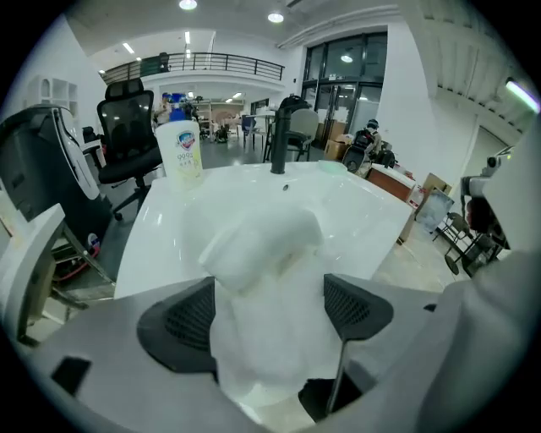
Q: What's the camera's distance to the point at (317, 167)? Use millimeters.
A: 477 millimeters or so.
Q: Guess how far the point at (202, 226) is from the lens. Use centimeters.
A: Estimated at 18.7 centimeters.
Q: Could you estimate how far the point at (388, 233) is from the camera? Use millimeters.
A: Looks like 210 millimeters.
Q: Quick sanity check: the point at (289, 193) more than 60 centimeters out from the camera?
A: No.
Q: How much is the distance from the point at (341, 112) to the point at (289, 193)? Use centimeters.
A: ~496.1 centimeters
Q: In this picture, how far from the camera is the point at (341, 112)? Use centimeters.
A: Around 322.5 centimeters.
